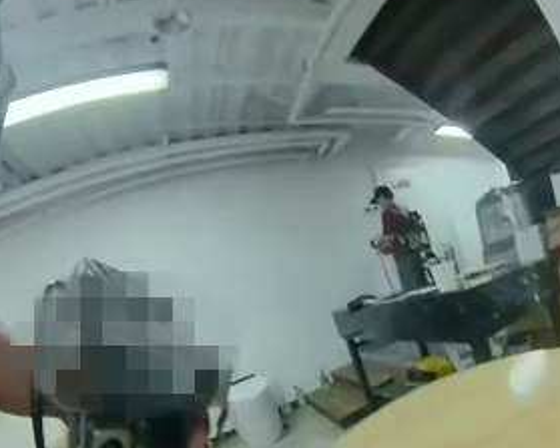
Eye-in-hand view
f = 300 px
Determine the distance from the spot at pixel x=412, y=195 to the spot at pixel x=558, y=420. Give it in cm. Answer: Roughly 387 centimeters.
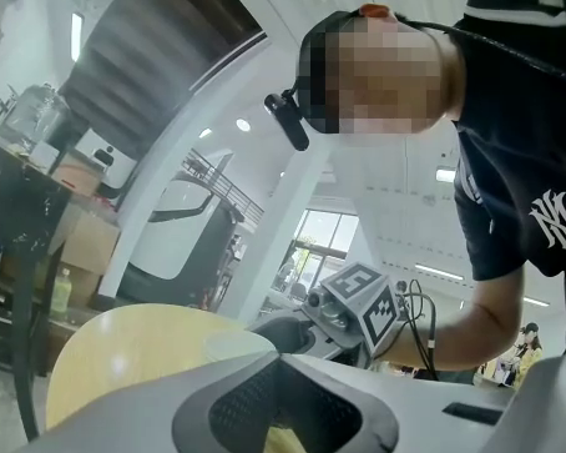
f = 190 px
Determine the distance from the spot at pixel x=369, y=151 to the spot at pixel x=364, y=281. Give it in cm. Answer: Roughly 259 centimeters.
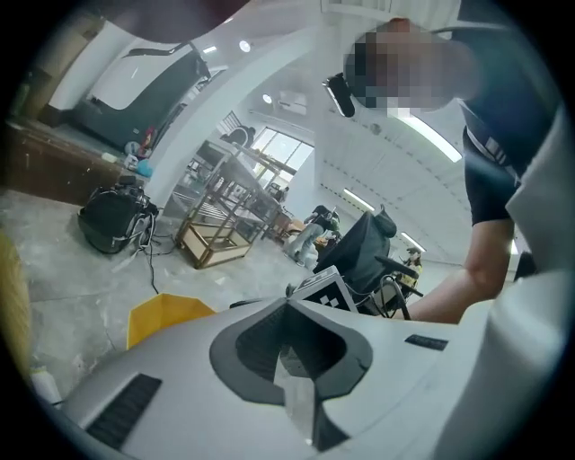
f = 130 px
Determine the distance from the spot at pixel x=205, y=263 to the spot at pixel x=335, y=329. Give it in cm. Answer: Roughly 92 centimeters.
